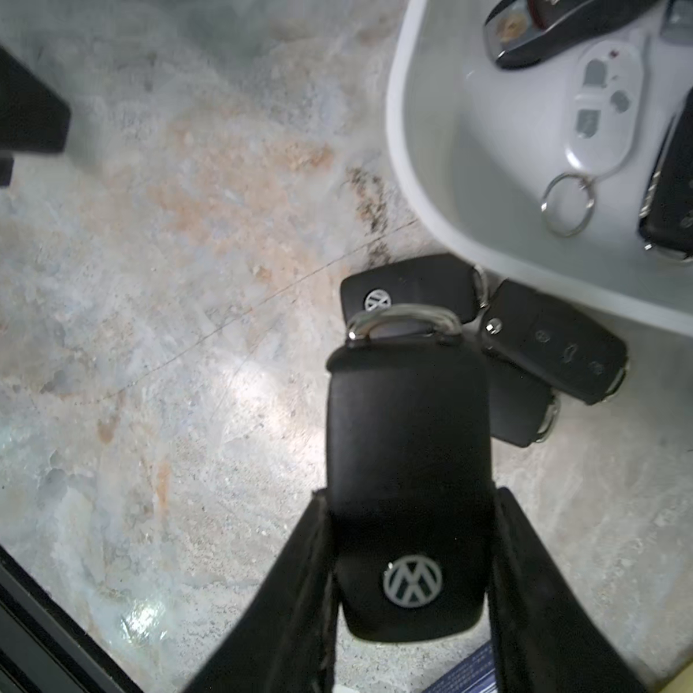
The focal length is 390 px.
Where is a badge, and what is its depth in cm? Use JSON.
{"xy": [412, 584], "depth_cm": 7.6}
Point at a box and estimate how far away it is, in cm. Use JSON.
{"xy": [479, 179], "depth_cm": 19.1}
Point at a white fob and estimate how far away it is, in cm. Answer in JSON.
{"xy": [603, 108], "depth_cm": 17.7}
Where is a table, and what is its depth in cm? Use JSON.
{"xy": [143, 301], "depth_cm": 21.2}
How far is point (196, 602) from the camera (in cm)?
20.4
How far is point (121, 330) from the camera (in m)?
0.212
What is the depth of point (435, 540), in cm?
7.6
